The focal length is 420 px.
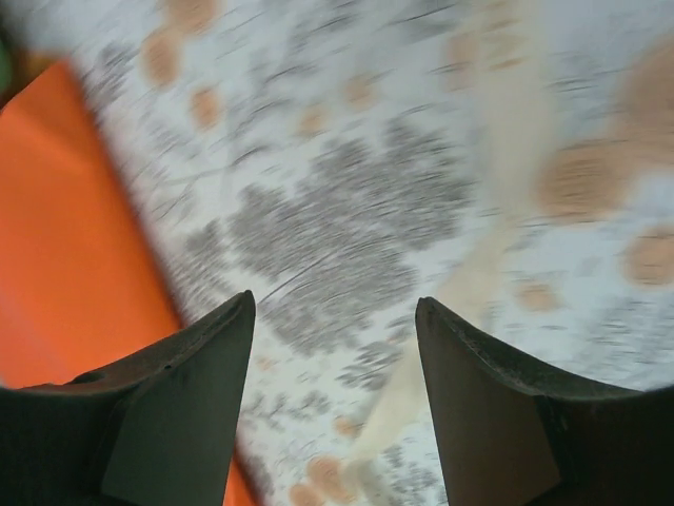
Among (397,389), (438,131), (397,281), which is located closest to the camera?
(438,131)

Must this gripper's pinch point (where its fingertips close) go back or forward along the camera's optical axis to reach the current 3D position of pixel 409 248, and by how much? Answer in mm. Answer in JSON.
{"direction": "forward", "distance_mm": 48}

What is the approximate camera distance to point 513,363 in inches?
3.39

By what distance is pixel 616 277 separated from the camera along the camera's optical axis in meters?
0.160

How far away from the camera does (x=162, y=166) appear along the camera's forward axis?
256 mm

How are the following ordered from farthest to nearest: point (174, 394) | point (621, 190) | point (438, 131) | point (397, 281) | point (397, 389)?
1. point (397, 389)
2. point (397, 281)
3. point (438, 131)
4. point (621, 190)
5. point (174, 394)

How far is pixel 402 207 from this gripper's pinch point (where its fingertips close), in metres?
0.066

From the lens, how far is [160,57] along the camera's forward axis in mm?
229

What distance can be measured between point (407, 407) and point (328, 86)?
0.173m

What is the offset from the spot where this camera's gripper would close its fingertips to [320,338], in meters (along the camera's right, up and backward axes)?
(-0.009, -0.032, -0.094)

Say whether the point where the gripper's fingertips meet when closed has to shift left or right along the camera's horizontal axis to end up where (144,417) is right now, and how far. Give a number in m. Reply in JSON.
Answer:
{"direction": "left", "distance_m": 0.030}

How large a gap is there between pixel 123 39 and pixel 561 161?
24.1 centimetres

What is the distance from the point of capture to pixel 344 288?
0.732ft

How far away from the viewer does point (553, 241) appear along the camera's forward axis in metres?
0.167

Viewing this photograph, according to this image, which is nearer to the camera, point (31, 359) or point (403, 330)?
point (403, 330)

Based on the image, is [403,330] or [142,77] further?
[142,77]

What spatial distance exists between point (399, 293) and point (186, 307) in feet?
0.535

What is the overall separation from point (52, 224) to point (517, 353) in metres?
0.282

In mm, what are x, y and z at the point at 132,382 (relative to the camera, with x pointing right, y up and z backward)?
(-36, -23, -71)

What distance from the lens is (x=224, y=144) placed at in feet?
0.749

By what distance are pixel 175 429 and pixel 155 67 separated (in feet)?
0.718

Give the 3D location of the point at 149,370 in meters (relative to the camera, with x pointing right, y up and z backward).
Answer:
(-0.037, -0.023, -0.080)

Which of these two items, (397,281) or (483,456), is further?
(397,281)

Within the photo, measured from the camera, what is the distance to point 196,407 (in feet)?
0.297

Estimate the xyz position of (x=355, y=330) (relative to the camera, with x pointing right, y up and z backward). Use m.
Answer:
(0.009, -0.044, -0.229)

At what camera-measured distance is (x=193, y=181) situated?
0.818 feet

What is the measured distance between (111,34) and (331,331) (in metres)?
0.216
